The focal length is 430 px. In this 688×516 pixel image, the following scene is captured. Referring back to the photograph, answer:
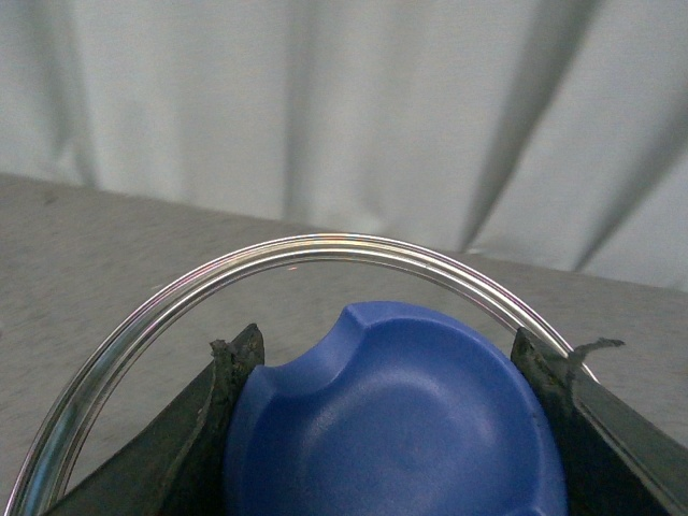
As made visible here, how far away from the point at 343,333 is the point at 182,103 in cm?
36.1

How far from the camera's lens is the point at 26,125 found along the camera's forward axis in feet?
1.356

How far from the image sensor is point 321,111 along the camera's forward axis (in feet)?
1.263

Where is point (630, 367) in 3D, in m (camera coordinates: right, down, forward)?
(0.256, 0.092, 0.379)

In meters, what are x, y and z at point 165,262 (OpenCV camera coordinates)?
(-0.164, -0.001, 0.393)

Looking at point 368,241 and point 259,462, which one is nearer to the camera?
point 259,462

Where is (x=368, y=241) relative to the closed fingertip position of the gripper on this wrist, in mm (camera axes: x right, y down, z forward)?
(-2, -27, 50)

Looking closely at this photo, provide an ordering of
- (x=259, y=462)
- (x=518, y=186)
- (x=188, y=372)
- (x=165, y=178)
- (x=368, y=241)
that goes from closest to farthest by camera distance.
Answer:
(x=259, y=462) < (x=368, y=241) < (x=188, y=372) < (x=518, y=186) < (x=165, y=178)

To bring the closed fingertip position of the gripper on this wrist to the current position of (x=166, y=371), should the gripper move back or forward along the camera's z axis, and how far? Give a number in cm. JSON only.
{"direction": "forward", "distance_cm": 21.0}

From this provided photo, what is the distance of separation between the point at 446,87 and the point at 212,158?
22.3cm

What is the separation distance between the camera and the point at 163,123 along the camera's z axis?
39.4 cm

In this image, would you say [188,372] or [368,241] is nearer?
[368,241]

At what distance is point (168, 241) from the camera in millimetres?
414

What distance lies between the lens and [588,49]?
301 millimetres

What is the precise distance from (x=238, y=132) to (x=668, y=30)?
33.9 cm

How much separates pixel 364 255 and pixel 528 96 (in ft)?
0.913

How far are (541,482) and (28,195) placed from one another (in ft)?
1.716

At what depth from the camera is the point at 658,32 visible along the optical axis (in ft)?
0.975

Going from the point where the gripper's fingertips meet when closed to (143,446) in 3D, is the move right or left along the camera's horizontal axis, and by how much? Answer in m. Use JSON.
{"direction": "left", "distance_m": 0.041}

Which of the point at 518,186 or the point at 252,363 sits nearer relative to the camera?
the point at 252,363

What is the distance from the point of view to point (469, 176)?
386 millimetres

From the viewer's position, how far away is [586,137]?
1.132 feet

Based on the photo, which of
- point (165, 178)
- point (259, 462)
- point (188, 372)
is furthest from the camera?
point (165, 178)

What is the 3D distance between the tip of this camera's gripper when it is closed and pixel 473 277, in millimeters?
63

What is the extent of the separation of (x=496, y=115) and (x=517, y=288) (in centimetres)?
17.9

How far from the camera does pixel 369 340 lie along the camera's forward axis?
0.083 meters

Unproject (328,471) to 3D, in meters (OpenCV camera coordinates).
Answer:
(-0.003, 0.037, 0.075)
